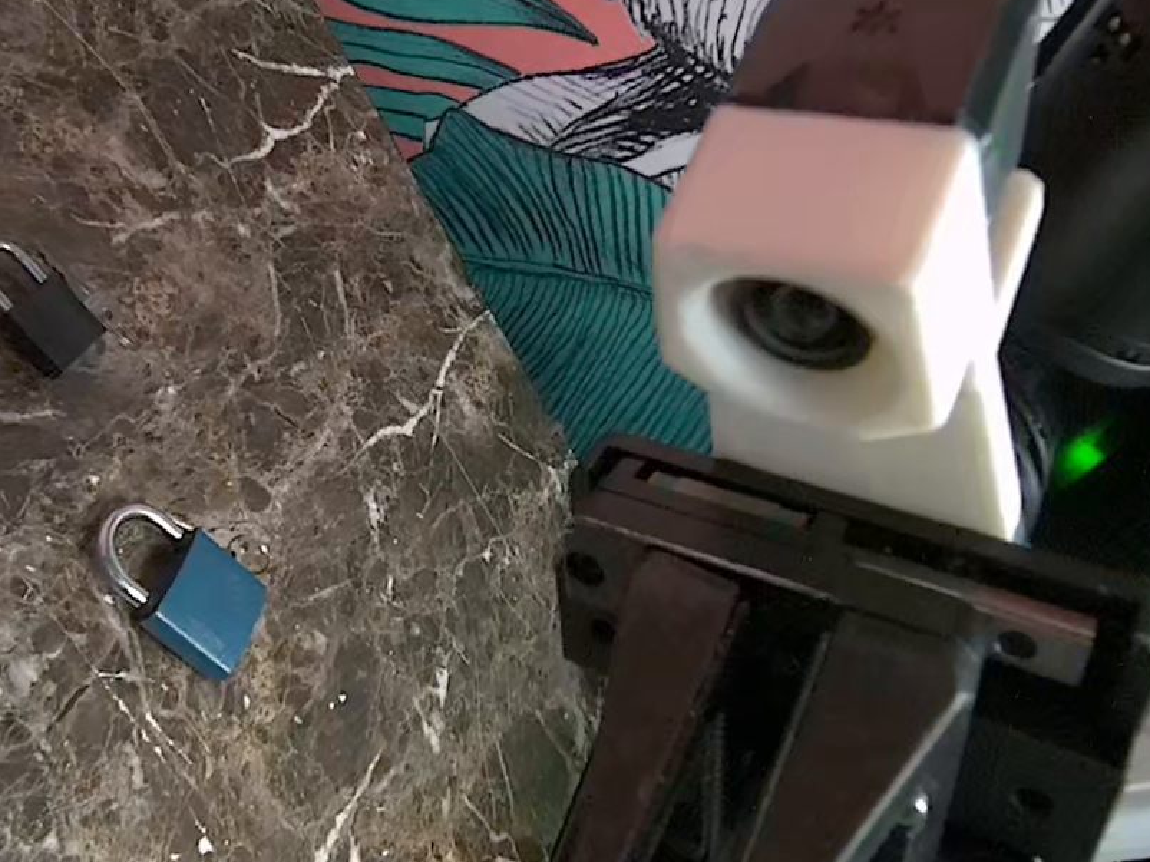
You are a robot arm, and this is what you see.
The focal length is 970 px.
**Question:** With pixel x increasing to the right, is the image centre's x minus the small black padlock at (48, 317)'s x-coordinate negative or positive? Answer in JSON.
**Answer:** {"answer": "positive"}

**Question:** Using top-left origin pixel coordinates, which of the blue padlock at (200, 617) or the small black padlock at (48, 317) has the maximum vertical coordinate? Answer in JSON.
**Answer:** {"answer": "the blue padlock"}

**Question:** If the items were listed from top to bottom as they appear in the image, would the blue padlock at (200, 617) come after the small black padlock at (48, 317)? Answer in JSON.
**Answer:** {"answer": "yes"}

